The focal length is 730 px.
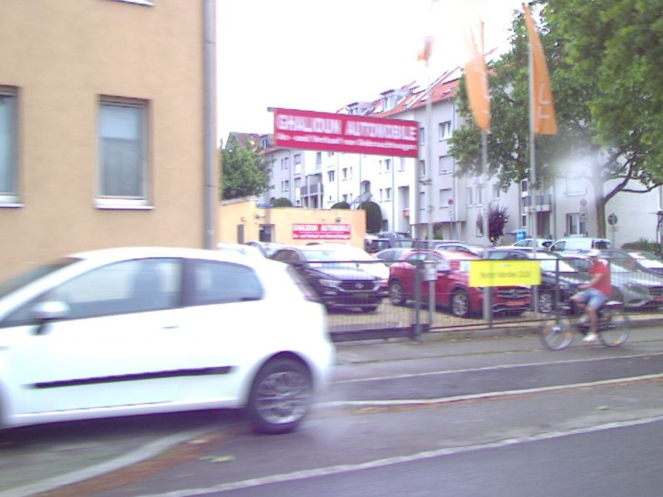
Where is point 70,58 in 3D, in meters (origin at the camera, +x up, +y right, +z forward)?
(2.65, -3.79, 10.61)

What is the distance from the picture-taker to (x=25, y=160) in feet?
33.8

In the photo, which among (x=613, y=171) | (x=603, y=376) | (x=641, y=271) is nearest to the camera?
(x=603, y=376)

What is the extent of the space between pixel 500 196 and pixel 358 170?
1919 centimetres

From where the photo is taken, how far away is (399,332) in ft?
45.7

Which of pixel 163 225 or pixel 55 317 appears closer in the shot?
pixel 55 317

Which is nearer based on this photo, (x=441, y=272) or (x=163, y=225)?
(x=163, y=225)

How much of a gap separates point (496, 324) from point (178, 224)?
7.03m

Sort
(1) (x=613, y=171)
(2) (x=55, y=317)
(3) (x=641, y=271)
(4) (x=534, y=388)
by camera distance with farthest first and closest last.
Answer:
(1) (x=613, y=171) > (3) (x=641, y=271) > (4) (x=534, y=388) > (2) (x=55, y=317)

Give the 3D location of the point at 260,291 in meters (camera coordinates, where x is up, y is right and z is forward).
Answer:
(-0.35, -0.60, 6.11)

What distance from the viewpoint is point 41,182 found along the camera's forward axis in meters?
10.4

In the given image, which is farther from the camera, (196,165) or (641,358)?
(196,165)

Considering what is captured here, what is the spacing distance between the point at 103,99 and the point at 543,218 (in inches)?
1762

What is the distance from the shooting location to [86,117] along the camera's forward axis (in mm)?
10679

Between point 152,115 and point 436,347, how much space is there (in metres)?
5.89

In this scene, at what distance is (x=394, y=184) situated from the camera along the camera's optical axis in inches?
2602

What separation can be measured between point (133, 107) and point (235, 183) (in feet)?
161

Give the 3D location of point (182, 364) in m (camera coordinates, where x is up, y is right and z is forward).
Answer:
(-0.87, -1.16, 5.67)

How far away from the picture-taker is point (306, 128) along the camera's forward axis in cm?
1257

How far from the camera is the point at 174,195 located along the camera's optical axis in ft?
37.2

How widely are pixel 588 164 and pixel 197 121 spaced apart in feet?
107

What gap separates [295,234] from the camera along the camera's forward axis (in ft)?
108

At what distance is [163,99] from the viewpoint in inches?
443
